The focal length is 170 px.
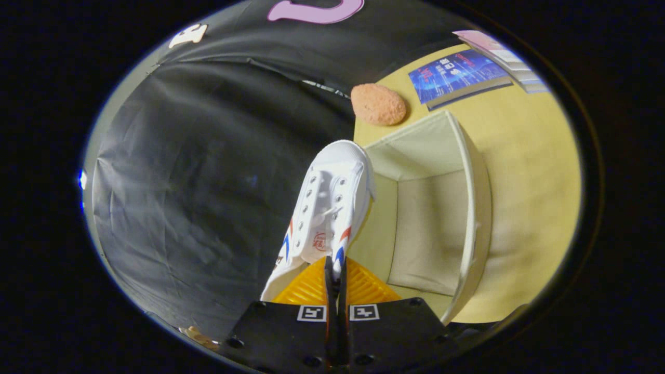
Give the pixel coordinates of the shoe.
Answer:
(329, 208)

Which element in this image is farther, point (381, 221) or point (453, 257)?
point (381, 221)

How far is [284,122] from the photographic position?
57.7 cm

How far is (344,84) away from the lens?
633 mm

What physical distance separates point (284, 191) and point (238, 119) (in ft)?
1.19

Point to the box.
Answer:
[475, 208]

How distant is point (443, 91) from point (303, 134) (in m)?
0.52

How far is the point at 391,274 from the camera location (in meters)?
0.32

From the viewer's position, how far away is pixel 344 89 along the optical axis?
2.180 ft

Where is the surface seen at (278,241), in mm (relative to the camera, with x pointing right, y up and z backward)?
(-209, -200, -569)

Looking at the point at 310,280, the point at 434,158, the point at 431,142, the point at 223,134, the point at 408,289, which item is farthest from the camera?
the point at 223,134

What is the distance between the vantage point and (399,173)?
0.982ft

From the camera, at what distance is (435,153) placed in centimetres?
19.6

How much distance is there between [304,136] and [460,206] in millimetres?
582

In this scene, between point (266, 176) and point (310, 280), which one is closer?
point (310, 280)

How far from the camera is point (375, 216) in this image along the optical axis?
0.31m

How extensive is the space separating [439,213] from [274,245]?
536 millimetres

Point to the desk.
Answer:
(530, 171)

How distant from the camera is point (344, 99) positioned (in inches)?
27.41

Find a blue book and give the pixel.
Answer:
[457, 76]

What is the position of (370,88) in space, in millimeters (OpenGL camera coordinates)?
(94, 326, -371)
